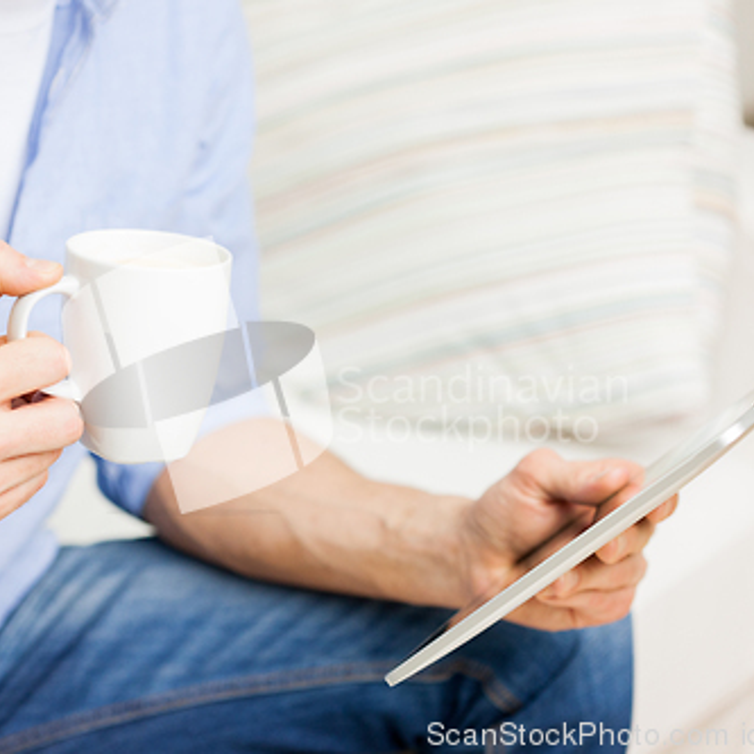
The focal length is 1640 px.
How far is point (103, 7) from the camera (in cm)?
79.3
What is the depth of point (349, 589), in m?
0.902
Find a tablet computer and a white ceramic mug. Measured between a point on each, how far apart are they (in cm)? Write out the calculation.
Tablet computer: at (617, 519), depth ≈ 68.6 cm
White ceramic mug: at (132, 331), depth ≈ 62.0 cm
Gap in the image plane ≈ 20.9 cm
Depth gap = 68.6 − 62.0 = 6.6 cm
Distance = √(gap in the image plane² + depth gap²) = √(20.9² + 6.6²) = 21.9 cm
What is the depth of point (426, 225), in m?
1.005
